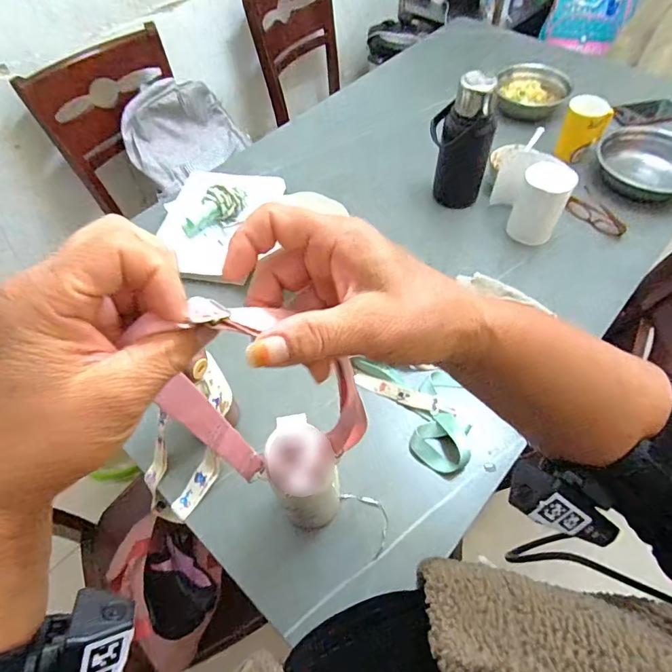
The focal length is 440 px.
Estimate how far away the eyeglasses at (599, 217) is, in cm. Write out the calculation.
Edges: (569, 198), (624, 233)
True size ≈ 12.7 cm
Apparent size = √((624 - 569)² + (233 - 198)²) = 65 px
Depth = focal length · true size / apparent size = 440 · 12.7 / 65 = 86.0 cm
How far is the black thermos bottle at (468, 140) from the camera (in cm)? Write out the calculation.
Edges: (466, 72), (463, 208)
True size ≈ 25.8 cm
Apparent size = √((466 - 463)² + (208 - 72)²) = 136 px
Depth = focal length · true size / apparent size = 440 · 25.8 / 136 = 83.5 cm
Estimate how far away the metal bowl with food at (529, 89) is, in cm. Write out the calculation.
Edges: (495, 91), (571, 91)
True size ≈ 17.6 cm
Apparent size = 571 - 495 = 76 px
Depth = focal length · true size / apparent size = 440 · 17.6 / 76 = 101.9 cm
